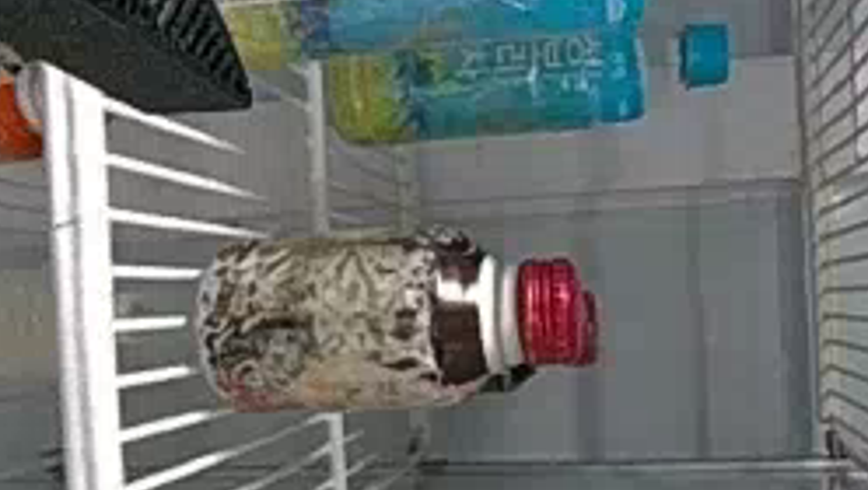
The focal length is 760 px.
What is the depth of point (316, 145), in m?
0.381
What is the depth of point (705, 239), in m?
0.536
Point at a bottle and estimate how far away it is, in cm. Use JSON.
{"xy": [372, 320], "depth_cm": 24.9}
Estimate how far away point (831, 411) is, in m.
0.498
